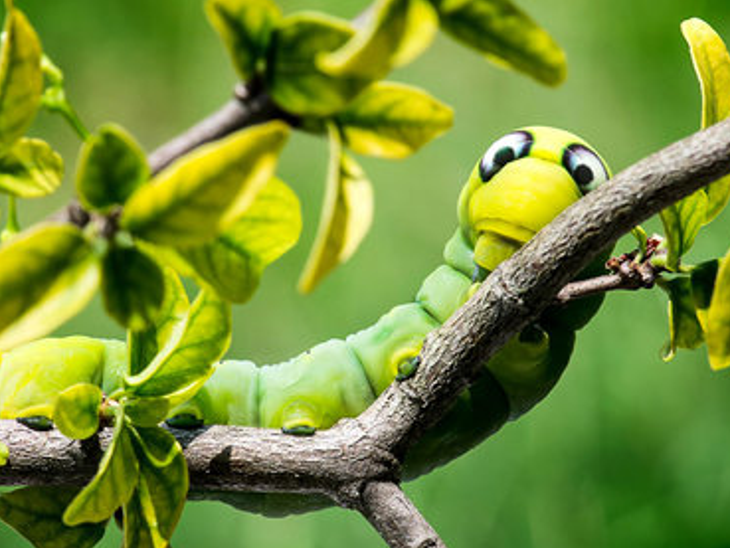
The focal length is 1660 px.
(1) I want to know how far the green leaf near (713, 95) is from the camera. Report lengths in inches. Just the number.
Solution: 6.4
